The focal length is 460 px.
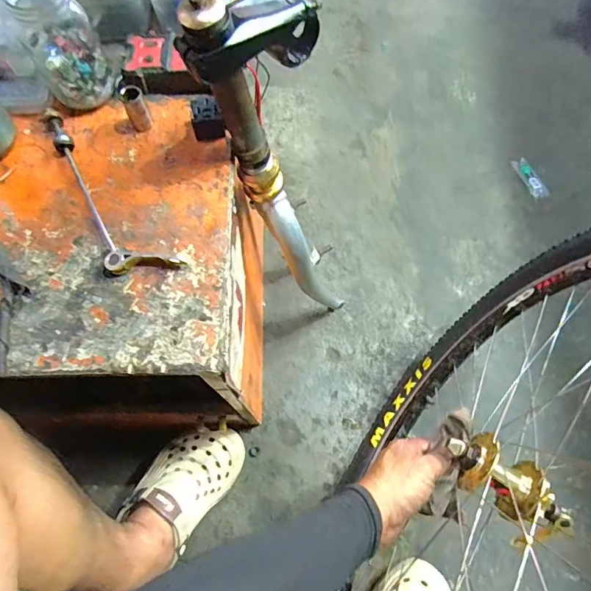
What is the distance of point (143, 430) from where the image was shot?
0.81 metres

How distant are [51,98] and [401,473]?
0.52m

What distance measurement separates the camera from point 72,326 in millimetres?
376

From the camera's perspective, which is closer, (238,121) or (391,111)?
(238,121)

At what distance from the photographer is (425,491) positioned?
0.46 metres

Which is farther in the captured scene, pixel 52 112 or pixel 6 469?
pixel 52 112

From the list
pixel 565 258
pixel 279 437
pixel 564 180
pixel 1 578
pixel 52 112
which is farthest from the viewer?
pixel 564 180

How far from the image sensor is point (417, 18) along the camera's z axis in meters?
1.15

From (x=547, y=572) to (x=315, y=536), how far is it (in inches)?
23.55

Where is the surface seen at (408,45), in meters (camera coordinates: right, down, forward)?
(0.276, -0.613, 1.119)

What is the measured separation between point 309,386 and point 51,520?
1.598 feet

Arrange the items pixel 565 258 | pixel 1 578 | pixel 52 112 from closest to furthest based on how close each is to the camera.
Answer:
pixel 1 578 < pixel 52 112 < pixel 565 258

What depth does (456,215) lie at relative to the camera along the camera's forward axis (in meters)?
0.95

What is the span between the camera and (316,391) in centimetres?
82.7

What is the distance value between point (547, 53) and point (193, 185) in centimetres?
109.7

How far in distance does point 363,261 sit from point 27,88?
2.081 ft

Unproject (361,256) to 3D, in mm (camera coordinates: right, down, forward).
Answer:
(132, -79, 922)

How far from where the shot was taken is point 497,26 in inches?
44.59

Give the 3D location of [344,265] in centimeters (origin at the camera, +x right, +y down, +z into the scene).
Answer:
(9.7, -6.1, 91.7)

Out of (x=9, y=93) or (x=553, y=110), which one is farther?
(x=553, y=110)

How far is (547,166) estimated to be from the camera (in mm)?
996

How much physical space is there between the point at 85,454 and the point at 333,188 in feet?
2.28

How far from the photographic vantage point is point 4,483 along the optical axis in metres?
0.37
